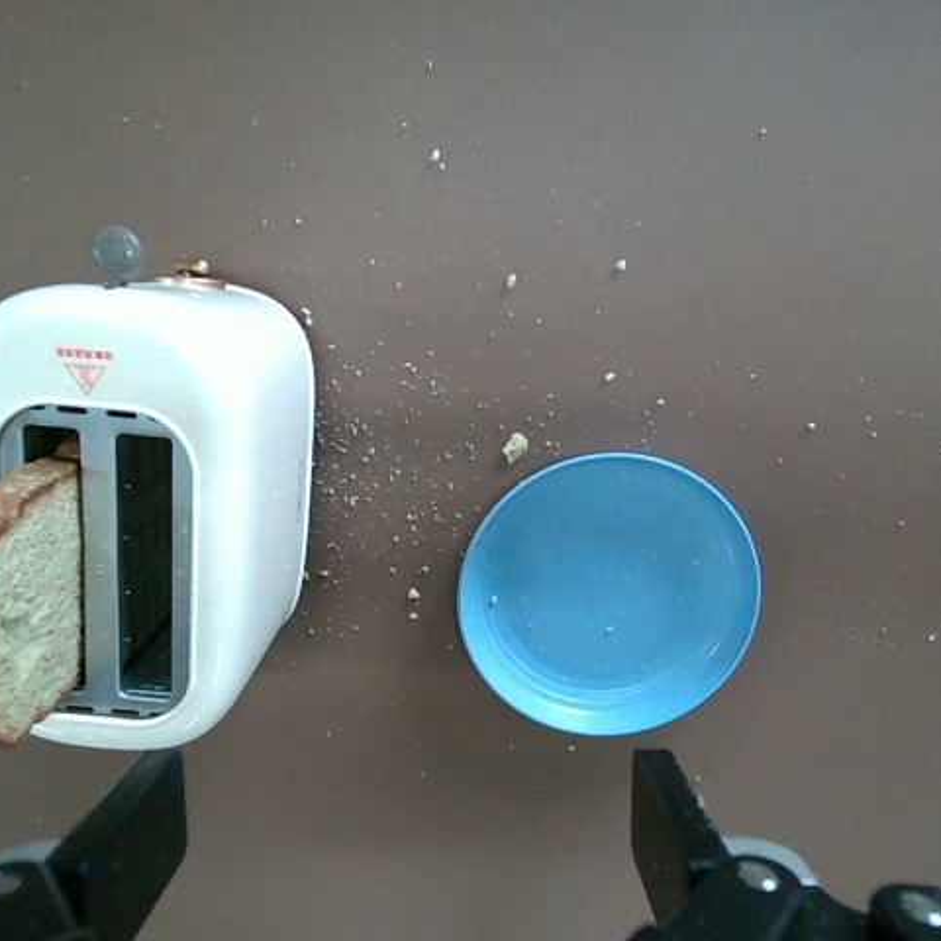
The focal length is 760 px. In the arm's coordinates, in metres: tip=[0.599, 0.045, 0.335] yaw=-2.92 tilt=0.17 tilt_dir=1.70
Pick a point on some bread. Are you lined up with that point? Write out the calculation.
Bread: pixel (2, 626)
Where the gripper would land: (450, 439)
Gap right in the image ≈ -0.171 m
Gap up in the image ≈ -0.025 m
Image right, in the arm's axes = (cos(yaw), sin(yaw)) = (cos(-2.92), sin(-2.92)) = (-0.976, -0.220)
Image up, in the arm's axes = (-sin(yaw), cos(yaw)) = (0.220, -0.976)
Move = gap right * image right + gap up * image up = -0.171 * (-0.976, -0.220) + (-0.025) * (0.220, -0.976) = (0.161, 0.062) m
New position = tip + move = (0.599, 0.045) + (0.161, 0.062) = (0.760, 0.107) m
Length of the move = sqrt(0.161^2 + 0.062^2) = 0.173 m
Lined up (within 0.02 m)? 0.173 >= 0.02, so no
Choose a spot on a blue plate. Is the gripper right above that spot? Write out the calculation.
Blue plate: pixel (612, 583)
Where the gripper would land: (450, 439)
Gap right in the image ≈ 0.107 m
Gap up in the image ≈ -0.100 m
Image right, in the arm's axes = (cos(yaw), sin(yaw)) = (cos(-2.92), sin(-2.92)) = (-0.976, -0.220)
Image up, in the arm's axes = (-sin(yaw), cos(yaw)) = (0.220, -0.976)
Move = gap right * image right + gap up * image up = 0.107 * (-0.976, -0.220) + (-0.100) * (0.220, -0.976) = (-0.126, 0.074) m
New position = tip + move = (0.599, 0.045) + (-0.126, 0.074) = (0.473, 0.119) m
Length of the move = sqrt((-0.126)^2 + 0.074^2) = 0.146 m
Lined up (within 0.02 m)? 0.146 >= 0.02, so no
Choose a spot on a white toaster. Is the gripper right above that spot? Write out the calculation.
White toaster: pixel (175, 381)
Where the gripper would land: (450, 439)
Gap right in the image ≈ -0.111 m
Gap up in the image ≈ 0.062 m
Image right, in the arm's axes = (cos(yaw), sin(yaw)) = (cos(-2.92), sin(-2.92)) = (-0.976, -0.220)
Image up, in the arm's axes = (-sin(yaw), cos(yaw)) = (0.220, -0.976)
Move = gap right * image right + gap up * image up = -0.111 * (-0.976, -0.220) + 0.062 * (0.220, -0.976) = (0.122, -0.036) m
New position = tip + move = (0.599, 0.045) + (0.122, -0.036) = (0.721, 0.009) m
Length of the move = sqrt(0.122^2 + (-0.036)^2) = 0.127 m
Lined up (within 0.02 m)? 0.127 >= 0.02, so no
